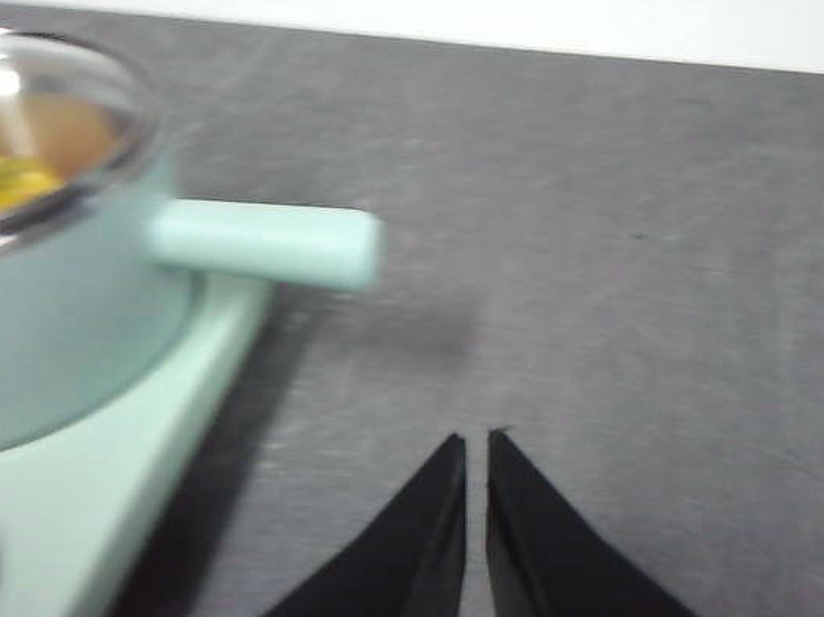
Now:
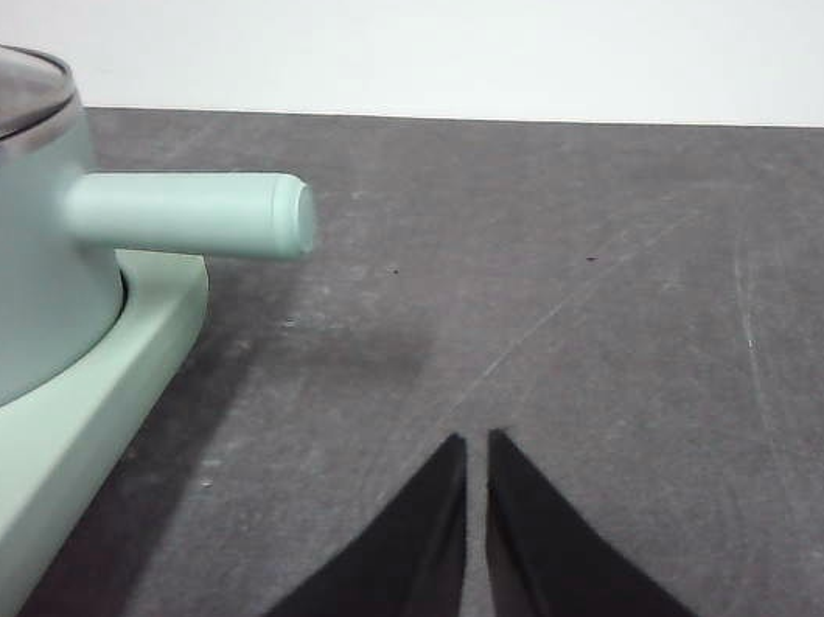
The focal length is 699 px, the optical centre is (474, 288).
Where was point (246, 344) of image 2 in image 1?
[306, 316]
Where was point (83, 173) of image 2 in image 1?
[171, 198]
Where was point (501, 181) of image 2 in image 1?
[555, 133]
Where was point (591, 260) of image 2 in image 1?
[639, 238]
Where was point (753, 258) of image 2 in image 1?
[802, 245]
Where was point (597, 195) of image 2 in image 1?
[652, 156]
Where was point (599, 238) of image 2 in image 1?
[648, 211]
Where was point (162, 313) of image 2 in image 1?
[231, 312]
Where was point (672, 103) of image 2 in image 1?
[742, 44]
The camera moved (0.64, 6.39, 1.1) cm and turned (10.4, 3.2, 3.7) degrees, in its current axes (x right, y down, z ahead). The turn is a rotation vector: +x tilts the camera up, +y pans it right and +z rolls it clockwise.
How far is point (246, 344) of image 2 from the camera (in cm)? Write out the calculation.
Same point in image 1: (306, 316)
Lens distortion: small
Without the rotation = (306, 316) rotated by (-10.4, -3.2, -3.7) degrees = (266, 460)
Disparity in y = 460 - 344 = 116 px
Pixels from centre = 460 - 288 = 172 px
Depth = (focal length · move down - pixels from centre · move ahead) / disparity = (699 · 6.39 - 172 · 1.1) / 116 = (4466.61 - 189.2) / 116 = 4277.41 / 116 = 36.9 cm
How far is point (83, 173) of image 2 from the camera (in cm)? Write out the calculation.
Same point in image 1: (171, 198)
Lens distortion: small
Without the rotation = (171, 198) rotated by (-10.4, -3.2, -3.7) degrees = (124, 346)
Disparity in y = 346 - 173 = 173 px
Pixels from centre = 346 - 288 = 58 px
Depth = (focal length · move down - pixels from centre · move ahead) / disparity = (699 · 6.39 - 58 · 1.1) / 173 = (4466.61 - 63.8) / 173 = 4402.81 / 173 = 25.4 cm
